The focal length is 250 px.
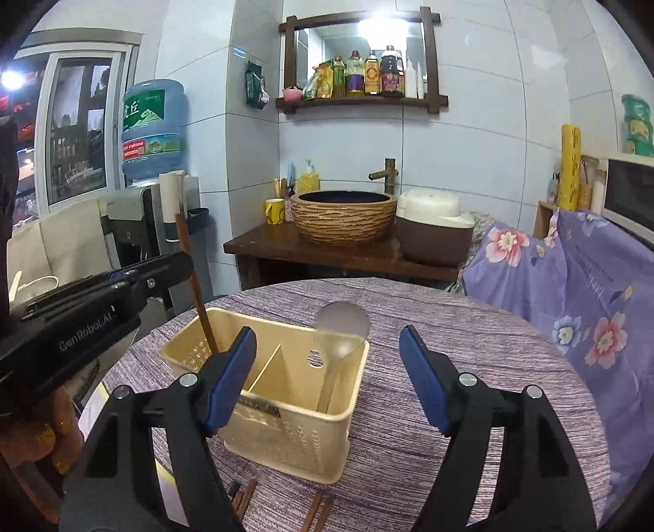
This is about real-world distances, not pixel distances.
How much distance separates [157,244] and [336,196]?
724mm

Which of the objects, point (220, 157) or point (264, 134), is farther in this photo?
point (264, 134)

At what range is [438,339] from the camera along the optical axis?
37.6 cm

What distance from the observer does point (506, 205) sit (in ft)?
2.981

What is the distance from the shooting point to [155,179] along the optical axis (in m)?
0.712

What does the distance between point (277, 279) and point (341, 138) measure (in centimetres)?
68.1

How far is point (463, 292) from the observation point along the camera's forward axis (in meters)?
0.648

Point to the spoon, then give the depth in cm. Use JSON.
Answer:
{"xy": [342, 328], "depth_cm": 15.9}

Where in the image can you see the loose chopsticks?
[313, 508]

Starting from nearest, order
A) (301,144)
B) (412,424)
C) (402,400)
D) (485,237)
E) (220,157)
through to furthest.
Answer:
(412,424) < (402,400) < (485,237) < (220,157) < (301,144)

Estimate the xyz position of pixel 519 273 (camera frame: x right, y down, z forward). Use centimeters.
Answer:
(52.6, 2.8, 54.4)

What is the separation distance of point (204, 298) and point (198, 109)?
2.591ft

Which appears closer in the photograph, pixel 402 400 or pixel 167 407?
pixel 167 407

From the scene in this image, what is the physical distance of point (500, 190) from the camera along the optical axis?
893mm

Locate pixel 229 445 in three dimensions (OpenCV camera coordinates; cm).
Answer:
(-10.7, 19.7, 20.5)

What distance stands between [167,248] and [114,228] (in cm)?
30.8

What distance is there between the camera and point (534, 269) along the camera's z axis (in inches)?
20.97

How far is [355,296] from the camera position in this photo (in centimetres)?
51.4

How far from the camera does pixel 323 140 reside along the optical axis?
1.060 metres
